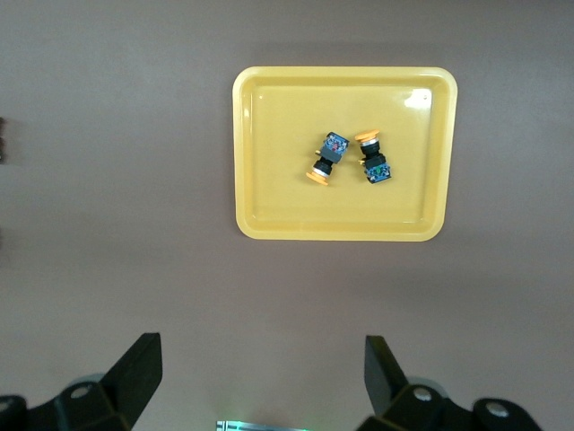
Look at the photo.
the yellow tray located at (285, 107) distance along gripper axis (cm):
40.9
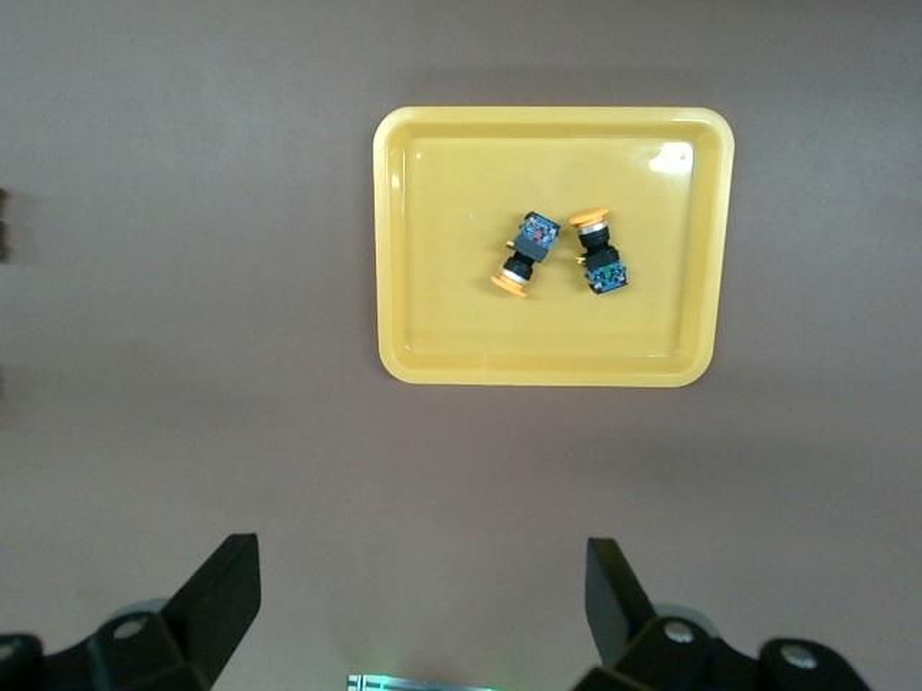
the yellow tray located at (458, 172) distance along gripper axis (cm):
40.9
